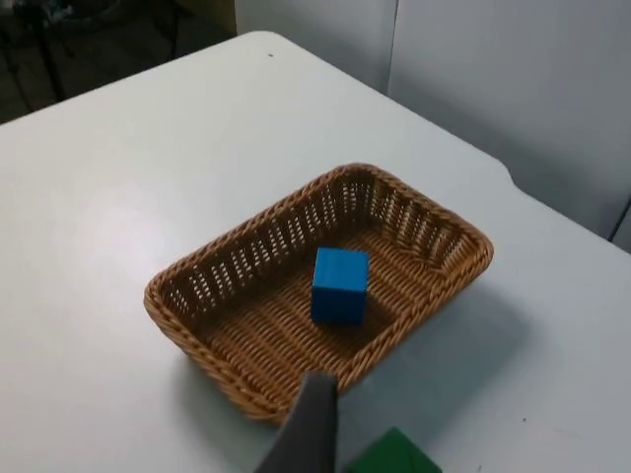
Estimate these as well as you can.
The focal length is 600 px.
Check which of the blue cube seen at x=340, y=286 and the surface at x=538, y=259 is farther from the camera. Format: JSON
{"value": "surface at x=538, y=259"}
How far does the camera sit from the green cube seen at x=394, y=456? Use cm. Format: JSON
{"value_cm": 44.4}
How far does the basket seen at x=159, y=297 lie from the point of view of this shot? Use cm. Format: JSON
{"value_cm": 52.0}
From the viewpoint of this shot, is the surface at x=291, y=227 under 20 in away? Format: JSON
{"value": false}
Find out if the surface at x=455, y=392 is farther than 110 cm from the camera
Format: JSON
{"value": false}
